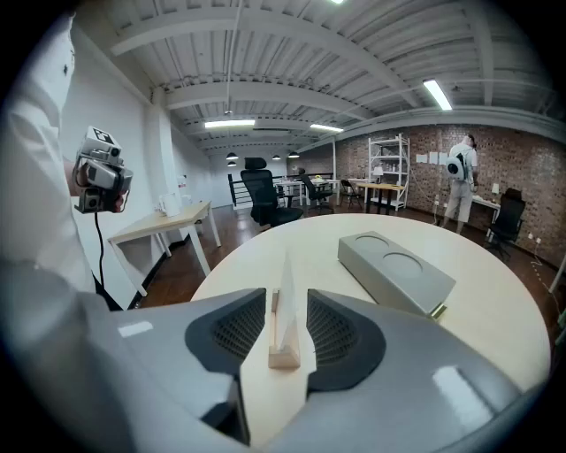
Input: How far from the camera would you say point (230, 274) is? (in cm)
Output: Somewhere near 32.7 cm.
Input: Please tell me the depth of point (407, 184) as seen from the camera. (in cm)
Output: Roughly 272.7 cm.
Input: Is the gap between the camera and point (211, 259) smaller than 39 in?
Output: No
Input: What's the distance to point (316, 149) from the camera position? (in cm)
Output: Estimated at 587.1 cm.
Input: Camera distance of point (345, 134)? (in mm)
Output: Maybe 4310 mm.
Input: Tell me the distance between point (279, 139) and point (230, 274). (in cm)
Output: Best guess: 639.6 cm.
